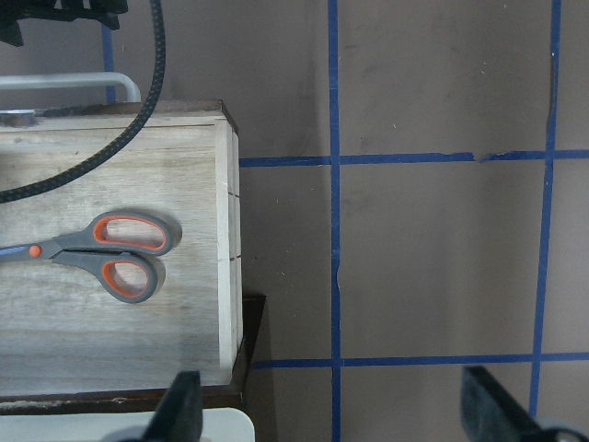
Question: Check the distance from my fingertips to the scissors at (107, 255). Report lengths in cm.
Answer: 26.9 cm.

